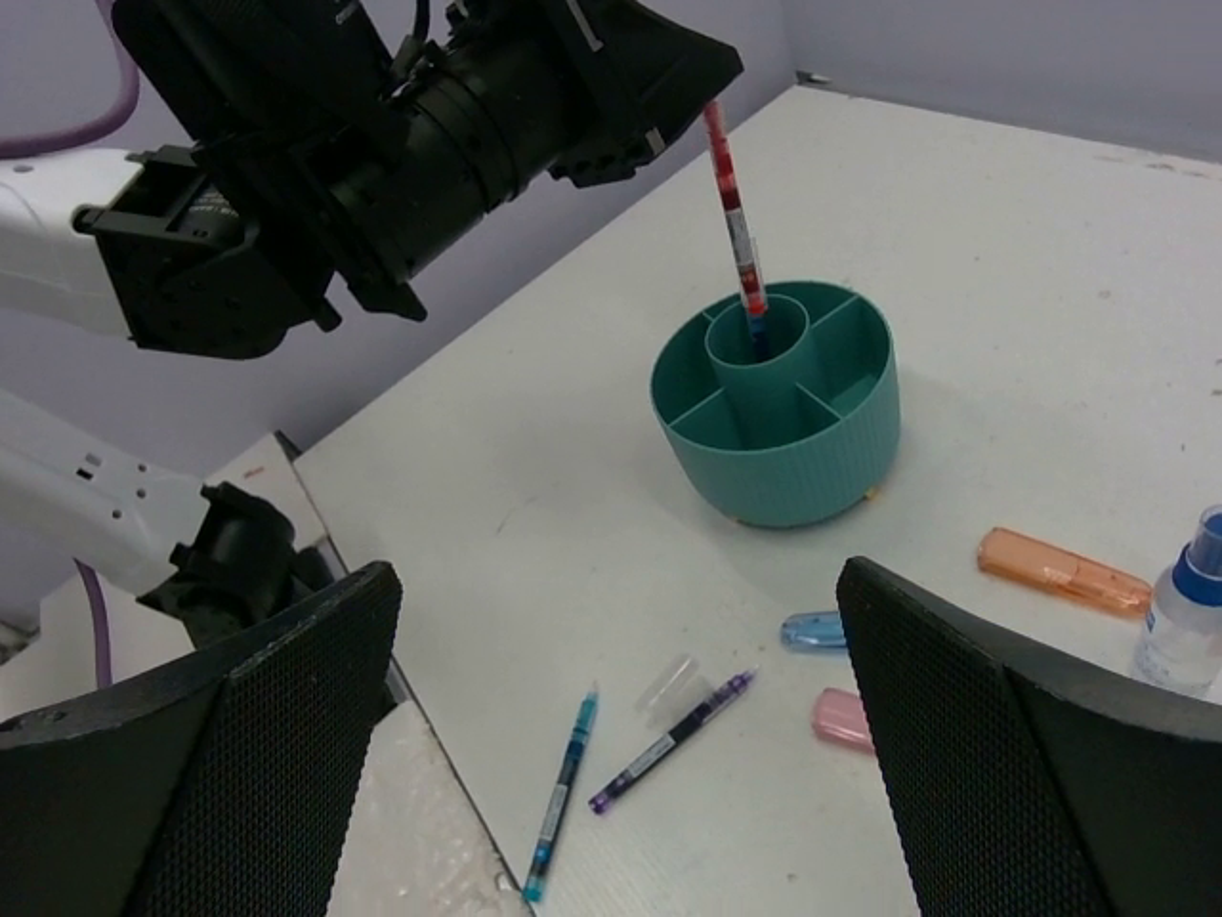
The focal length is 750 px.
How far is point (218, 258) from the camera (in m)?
0.27
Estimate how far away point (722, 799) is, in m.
0.40
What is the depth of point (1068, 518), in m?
0.43
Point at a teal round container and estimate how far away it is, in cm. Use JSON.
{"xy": [791, 411], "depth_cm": 44.9}
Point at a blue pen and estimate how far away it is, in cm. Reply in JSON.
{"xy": [541, 864], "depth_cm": 40.2}
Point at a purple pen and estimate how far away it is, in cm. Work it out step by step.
Location: (739, 682)
Edges: (592, 809), (753, 671)
Apparent span = sqrt((753 - 592)**2 + (809 - 671)**2) = 212 px
True span ~ 11.8 cm
Depth = focal length * true span / apparent span = 750 * 11.8 / 212 = 41.7 cm
